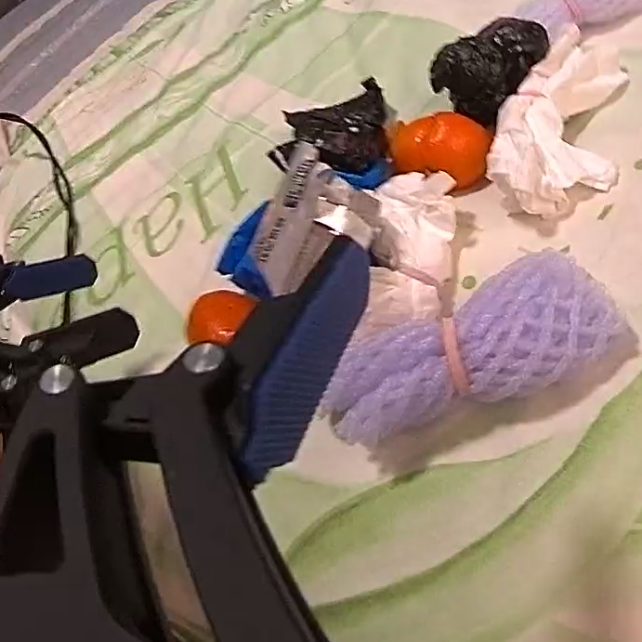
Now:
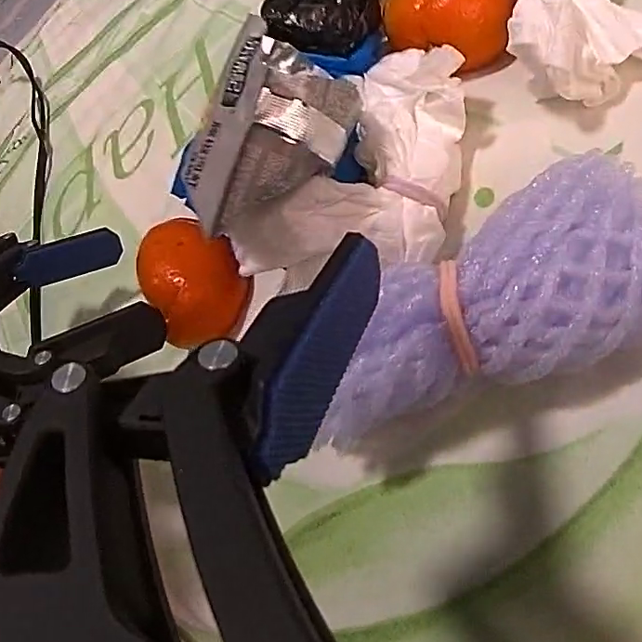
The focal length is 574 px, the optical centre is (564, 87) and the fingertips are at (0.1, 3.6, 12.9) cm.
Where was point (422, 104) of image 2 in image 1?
[423, 214]
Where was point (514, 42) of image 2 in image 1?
[491, 171]
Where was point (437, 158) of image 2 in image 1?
[435, 252]
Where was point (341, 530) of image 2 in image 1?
[359, 517]
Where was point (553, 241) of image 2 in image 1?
[518, 305]
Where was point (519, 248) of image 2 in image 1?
[496, 309]
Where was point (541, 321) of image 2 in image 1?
[510, 355]
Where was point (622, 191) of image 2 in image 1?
[566, 274]
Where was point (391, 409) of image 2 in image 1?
[406, 417]
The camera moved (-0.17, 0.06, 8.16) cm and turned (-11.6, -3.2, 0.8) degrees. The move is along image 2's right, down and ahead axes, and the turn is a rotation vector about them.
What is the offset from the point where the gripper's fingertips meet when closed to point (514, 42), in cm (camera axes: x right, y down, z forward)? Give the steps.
In image 1: (491, 171)
Lens distortion: too large to triangulate
Depth by eye ≈ 20.8 cm
Right of the camera = (x − centre x) × depth ÷ focal length = (514 − 564) × 20.8 ÷ 574 = -1.8 cm
Down from the camera = (y − centre y) × depth ÷ focal length = (42 − 87) × 20.8 ÷ 574 = -1.6 cm
Offset = (right, down, depth) − fingertips = (-1.8, -1.6, 20.8) − (0.1, 3.6, 12.9) = (-1.9, -5.2, 7.9) cm
Between the fingers? no
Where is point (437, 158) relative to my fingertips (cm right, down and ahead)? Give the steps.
In image 1: (435, 252)
Lens distortion: too large to triangulate
Depth by eye ≈ 20.0 cm
Right of the camera = (x − centre x) × depth ÷ focal length = (437 − 564) × 20.0 ÷ 574 = -4.4 cm
Down from the camera = (y − centre y) × depth ÷ focal length = (158 − 87) × 20.0 ÷ 574 = 2.5 cm
Offset = (right, down, depth) − fingertips = (-4.4, 2.5, 20.0) − (0.1, 3.6, 12.9) = (-4.5, -1.1, 7.1) cm
Between the fingers? no
